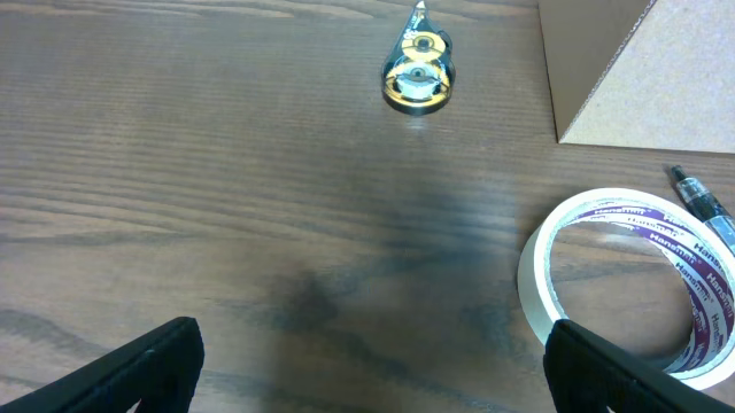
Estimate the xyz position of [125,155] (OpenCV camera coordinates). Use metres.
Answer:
(-0.154, -0.032, 0.232)

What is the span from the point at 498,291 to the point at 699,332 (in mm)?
87

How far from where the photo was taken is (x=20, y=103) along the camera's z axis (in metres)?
0.255

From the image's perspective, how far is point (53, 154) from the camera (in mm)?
234

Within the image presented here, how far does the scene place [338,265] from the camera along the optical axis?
194mm

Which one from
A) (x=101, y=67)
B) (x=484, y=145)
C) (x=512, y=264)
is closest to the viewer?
(x=512, y=264)

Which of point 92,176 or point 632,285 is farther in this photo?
point 92,176

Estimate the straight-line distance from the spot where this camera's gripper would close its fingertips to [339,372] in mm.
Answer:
88

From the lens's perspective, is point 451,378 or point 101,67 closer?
point 451,378

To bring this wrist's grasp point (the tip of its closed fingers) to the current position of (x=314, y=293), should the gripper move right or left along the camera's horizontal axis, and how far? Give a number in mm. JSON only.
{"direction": "left", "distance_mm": 28}

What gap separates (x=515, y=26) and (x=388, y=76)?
4.26 inches

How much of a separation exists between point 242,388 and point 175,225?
9.7 cm

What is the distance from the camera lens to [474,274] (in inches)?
7.43

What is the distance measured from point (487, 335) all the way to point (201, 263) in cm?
15.0

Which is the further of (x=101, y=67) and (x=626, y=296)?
(x=101, y=67)

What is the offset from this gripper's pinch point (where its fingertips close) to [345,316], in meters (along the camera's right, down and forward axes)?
(-0.012, 0.020, 0.087)

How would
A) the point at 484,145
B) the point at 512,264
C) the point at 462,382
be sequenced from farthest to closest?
the point at 484,145
the point at 512,264
the point at 462,382

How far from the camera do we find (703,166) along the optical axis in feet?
0.687

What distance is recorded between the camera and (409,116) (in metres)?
0.235

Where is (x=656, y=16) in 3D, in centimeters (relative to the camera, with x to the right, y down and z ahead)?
(11.0, -7.4, 14.3)

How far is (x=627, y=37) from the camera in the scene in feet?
0.516

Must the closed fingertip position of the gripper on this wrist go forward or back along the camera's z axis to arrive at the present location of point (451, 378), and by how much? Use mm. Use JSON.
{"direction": "forward", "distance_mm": 73}

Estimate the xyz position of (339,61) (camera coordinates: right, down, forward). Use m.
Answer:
(-0.022, -0.101, 0.259)

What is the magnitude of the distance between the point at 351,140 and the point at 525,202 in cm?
10.7

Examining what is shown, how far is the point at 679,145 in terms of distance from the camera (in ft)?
0.671

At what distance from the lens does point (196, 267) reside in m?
0.197

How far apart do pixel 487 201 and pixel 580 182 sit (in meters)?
0.055
